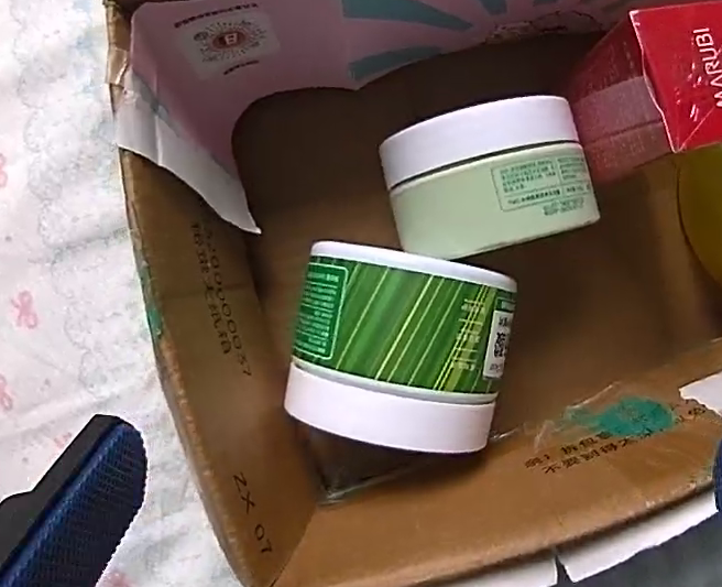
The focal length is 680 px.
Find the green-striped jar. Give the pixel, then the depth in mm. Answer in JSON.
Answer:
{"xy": [401, 360], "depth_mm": 188}

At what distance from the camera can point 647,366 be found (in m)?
0.25

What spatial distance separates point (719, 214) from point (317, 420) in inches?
6.34

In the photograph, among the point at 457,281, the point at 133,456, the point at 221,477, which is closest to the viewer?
the point at 133,456

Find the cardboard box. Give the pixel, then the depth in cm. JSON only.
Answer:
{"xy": [467, 551], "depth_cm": 16.5}

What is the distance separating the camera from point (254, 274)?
25.0 centimetres

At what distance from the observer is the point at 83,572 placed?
96 mm

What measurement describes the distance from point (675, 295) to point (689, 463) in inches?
3.90

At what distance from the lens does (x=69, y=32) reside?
9.98 inches

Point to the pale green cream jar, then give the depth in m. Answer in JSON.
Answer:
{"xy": [489, 189], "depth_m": 0.193}

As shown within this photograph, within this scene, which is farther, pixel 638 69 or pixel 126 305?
pixel 126 305

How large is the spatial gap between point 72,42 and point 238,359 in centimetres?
15.9

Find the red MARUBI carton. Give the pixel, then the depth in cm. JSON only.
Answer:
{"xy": [698, 83], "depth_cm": 15.8}

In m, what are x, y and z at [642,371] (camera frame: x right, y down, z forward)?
(0.107, 0.031, 0.244)

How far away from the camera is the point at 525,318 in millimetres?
247

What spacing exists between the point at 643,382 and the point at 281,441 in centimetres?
13.2

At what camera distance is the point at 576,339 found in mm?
247

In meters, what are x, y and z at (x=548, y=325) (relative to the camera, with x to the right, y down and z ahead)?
(0.070, 0.012, 0.247)

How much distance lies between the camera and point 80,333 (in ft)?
0.83

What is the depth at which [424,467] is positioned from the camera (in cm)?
23.3

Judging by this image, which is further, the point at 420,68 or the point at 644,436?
the point at 420,68
